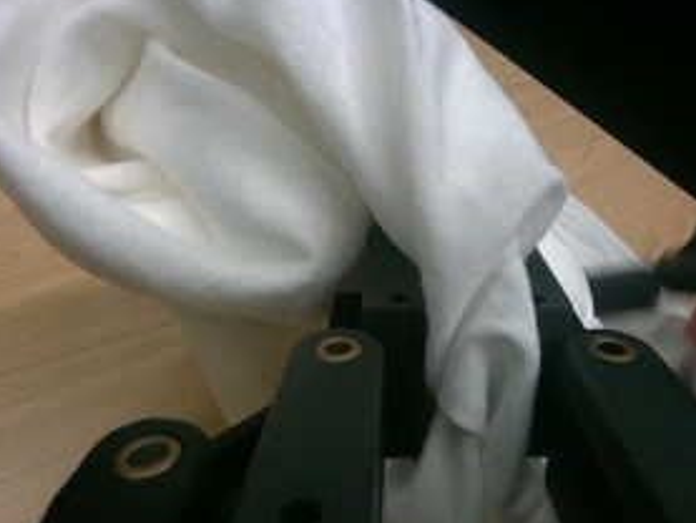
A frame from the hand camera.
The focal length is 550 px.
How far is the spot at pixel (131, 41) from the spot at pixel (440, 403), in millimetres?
approx. 89 millimetres
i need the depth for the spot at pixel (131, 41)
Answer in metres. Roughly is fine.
approx. 0.11 metres
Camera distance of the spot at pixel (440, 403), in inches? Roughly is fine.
approx. 3 inches
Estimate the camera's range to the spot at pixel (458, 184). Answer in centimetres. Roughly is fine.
approx. 8 centimetres
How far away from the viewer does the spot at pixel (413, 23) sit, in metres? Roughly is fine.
approx. 0.09 metres
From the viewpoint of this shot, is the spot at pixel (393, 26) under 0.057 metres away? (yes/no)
no
